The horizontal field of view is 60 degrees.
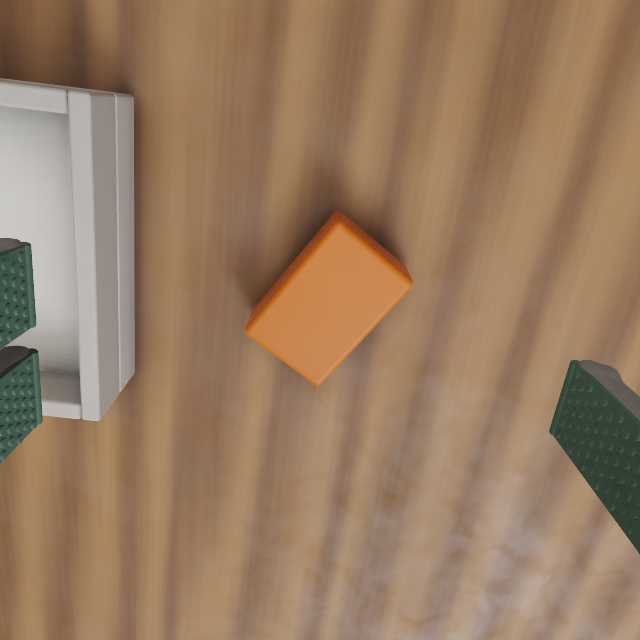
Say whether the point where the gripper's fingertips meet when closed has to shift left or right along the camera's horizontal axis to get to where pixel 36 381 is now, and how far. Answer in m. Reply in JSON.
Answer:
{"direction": "left", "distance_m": 0.083}

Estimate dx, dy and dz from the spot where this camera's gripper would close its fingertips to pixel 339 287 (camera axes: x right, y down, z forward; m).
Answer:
(0.017, -0.034, 0.150)

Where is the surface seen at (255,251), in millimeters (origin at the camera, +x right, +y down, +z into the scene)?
(-41, -43, 354)

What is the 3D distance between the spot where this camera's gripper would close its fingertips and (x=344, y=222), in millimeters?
158

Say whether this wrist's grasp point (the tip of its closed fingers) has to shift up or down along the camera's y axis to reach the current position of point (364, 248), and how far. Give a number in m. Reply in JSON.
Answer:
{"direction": "up", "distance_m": 0.055}

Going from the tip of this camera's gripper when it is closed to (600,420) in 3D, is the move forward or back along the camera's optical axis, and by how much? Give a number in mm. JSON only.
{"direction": "back", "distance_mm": 21}

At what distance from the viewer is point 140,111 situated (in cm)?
32.5

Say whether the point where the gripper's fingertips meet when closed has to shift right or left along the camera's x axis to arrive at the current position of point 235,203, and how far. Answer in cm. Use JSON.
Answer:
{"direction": "left", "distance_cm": 4.6}

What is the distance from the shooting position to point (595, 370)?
0.538 ft

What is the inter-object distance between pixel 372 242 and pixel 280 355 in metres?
0.088

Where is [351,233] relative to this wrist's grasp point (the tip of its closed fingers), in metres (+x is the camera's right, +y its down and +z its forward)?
(0.023, -0.064, 0.139)

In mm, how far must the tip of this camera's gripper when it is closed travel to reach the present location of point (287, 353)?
166

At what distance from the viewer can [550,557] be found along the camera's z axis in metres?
0.439

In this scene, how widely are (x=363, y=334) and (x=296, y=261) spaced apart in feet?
0.197

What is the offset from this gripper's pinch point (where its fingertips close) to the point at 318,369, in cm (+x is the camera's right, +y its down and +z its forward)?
(0.5, 1.6, 16.9)

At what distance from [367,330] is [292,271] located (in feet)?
0.188

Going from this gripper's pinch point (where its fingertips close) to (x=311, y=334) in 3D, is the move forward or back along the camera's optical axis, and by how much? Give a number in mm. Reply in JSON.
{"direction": "forward", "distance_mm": 161}

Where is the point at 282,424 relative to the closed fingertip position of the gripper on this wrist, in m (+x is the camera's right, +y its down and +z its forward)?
(-0.021, 0.060, 0.224)

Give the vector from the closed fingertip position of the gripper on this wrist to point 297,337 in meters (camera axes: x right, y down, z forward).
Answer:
(-0.008, -0.004, 0.162)

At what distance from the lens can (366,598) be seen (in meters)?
0.457
